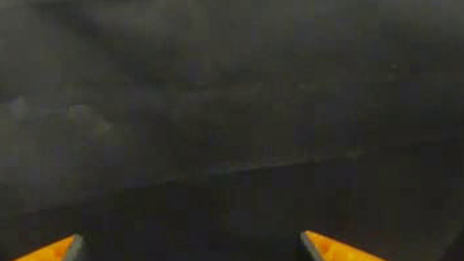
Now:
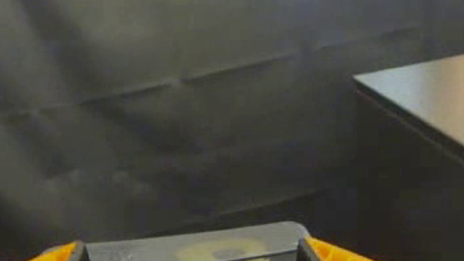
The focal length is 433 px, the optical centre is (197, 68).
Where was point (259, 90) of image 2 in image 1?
[287, 19]
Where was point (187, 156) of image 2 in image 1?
[171, 97]
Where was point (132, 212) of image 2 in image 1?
[88, 163]
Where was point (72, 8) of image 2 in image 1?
out of view
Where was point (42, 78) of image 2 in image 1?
out of view
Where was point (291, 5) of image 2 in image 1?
out of view
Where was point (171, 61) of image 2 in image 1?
out of view
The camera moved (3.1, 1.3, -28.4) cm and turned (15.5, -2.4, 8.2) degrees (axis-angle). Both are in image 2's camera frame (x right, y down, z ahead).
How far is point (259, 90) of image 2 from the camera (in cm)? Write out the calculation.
Match in image 1: (287, 19)
Lens distortion: too large to triangulate
Estimated depth: about 94.1 cm
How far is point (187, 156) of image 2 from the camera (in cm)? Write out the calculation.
Match in image 1: (171, 97)
Lens distortion: too large to triangulate
Estimated depth: about 92.7 cm
